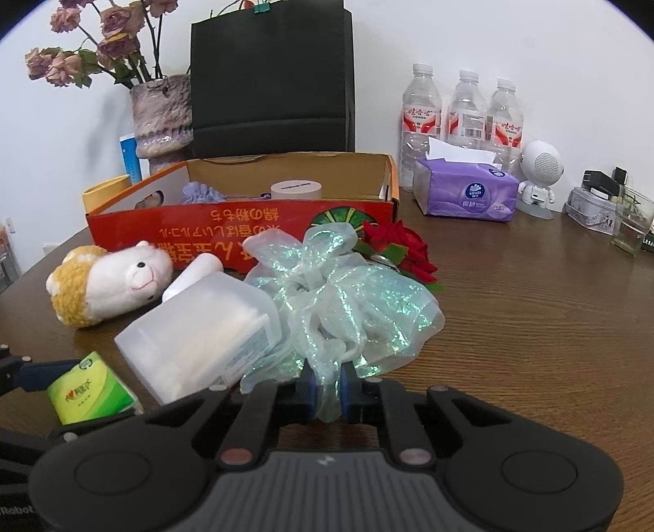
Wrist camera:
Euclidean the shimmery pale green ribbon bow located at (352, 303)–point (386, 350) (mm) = 27
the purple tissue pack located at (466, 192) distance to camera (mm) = 355
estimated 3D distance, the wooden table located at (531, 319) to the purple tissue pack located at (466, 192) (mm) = 215
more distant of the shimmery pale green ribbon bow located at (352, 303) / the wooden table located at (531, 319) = wooden table
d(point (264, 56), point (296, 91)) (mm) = 79
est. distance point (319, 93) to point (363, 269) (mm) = 331
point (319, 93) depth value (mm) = 352
